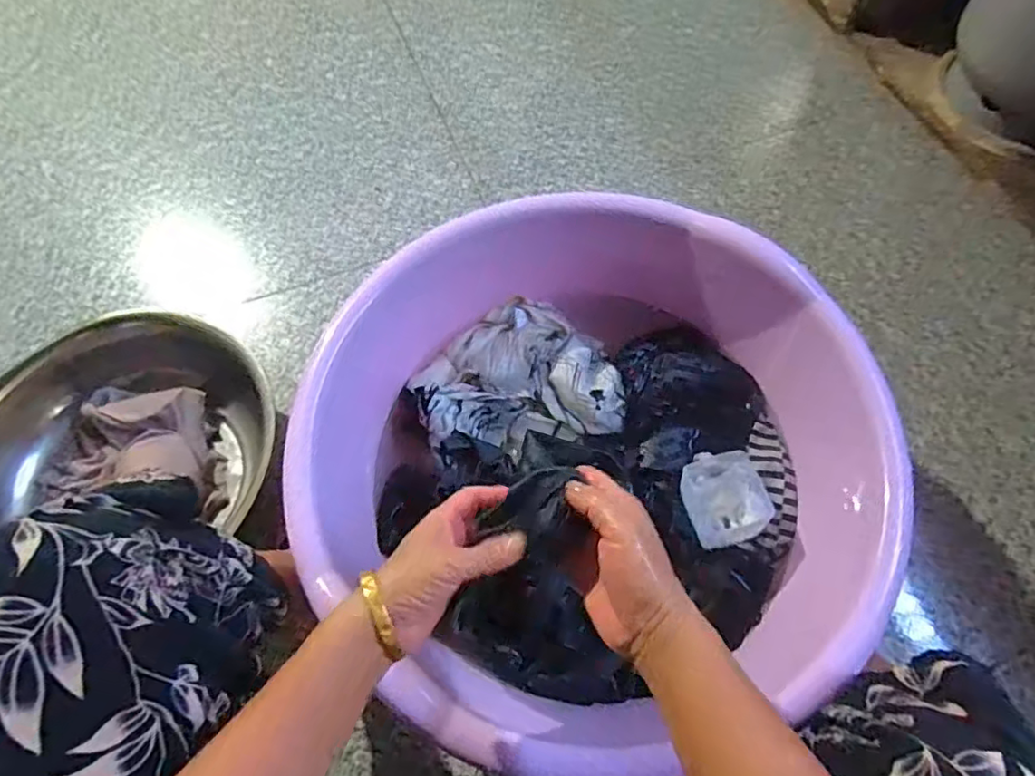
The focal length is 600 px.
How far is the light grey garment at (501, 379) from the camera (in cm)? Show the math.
Edges: (404, 387), (624, 387)
Physical span ≈ 26.9 cm
Span in the image = 624 - 404 = 220 px
Depth = focal length × physical span / span in the image = 600 × 26.9 / 220 = 73.4 cm
